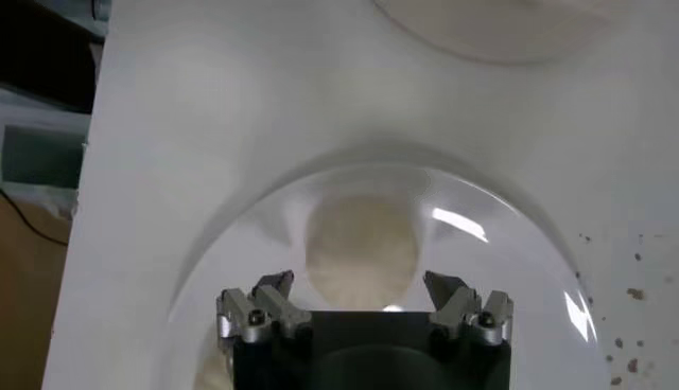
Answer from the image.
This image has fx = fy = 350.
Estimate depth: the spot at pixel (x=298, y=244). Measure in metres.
About 0.259 metres.
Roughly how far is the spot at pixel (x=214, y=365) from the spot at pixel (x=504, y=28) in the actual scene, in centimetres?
About 34.8 centimetres.
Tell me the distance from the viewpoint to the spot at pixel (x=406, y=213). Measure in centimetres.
About 26.2 centimetres.
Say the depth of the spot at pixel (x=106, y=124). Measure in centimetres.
About 26.9 centimetres.
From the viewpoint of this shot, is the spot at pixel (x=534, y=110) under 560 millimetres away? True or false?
True.
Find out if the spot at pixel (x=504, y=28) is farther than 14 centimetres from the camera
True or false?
True.
